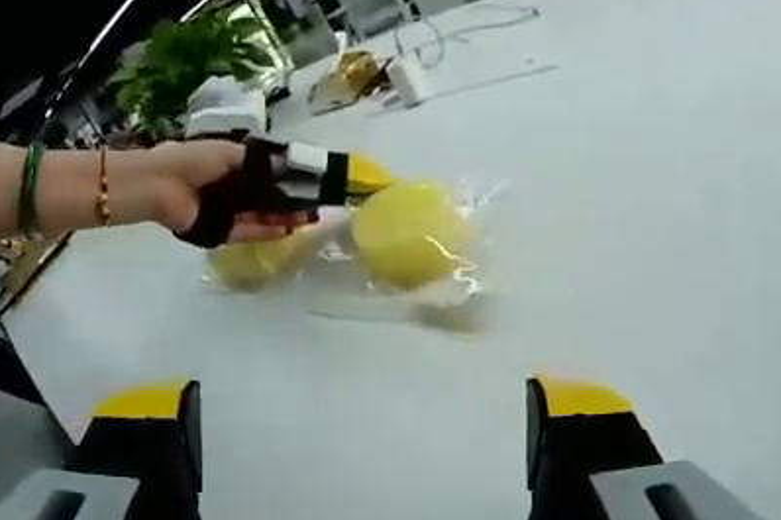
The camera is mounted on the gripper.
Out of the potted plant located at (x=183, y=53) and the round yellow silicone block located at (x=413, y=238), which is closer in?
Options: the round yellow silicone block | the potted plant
the round yellow silicone block
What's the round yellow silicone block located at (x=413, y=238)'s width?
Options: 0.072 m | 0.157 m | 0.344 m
0.072 m
